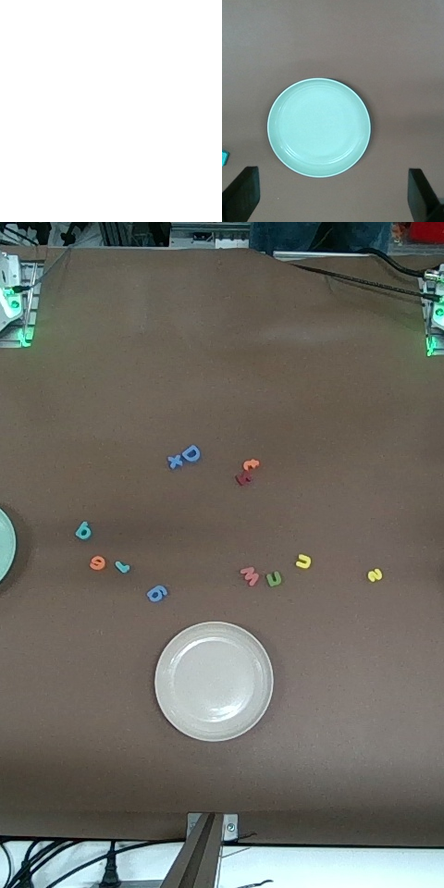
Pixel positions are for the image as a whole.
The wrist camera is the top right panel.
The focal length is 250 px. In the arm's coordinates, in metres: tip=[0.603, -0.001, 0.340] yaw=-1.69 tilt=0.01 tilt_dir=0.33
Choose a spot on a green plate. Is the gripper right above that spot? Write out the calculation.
Green plate: at (319, 127)
Going straight down, the gripper lands at: (346, 94)
Offset right in the picture ≈ -0.055 m
Offset up in the picture ≈ -0.068 m
Picture right, in the arm's axes = (cos(yaw), sin(yaw)) = (cos(-1.69), sin(-1.69)) = (-0.119, -0.993)
Picture up, in the arm's axes = (-sin(yaw), cos(yaw)) = (0.993, -0.119)
Move = offset right × picture right + offset up × picture up = -0.055 × (-0.119, -0.993) + (-0.068) × (0.993, -0.119) = (-0.061, 0.063) m
Target = tip + move = (0.603, -0.001) + (-0.061, 0.063) = (0.542, 0.062) m
Length of the move = √((-0.061)² + 0.063²) = 0.088 m
Lined up (within 0.02 m)? 0.088 ≥ 0.02, so no
